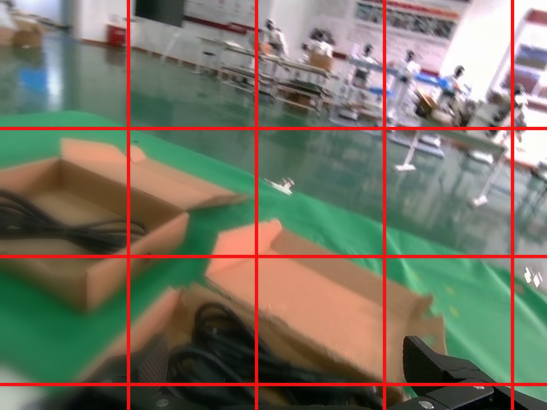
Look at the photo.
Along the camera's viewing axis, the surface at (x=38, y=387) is 0.27 metres out.
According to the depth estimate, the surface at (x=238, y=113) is 4.08 metres from the camera.
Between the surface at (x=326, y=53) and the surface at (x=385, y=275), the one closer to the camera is the surface at (x=385, y=275).
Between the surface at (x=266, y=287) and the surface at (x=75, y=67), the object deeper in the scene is the surface at (x=75, y=67).
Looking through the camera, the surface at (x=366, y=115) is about 4.65 metres away.
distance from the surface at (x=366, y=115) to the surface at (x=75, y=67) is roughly 3.96 metres
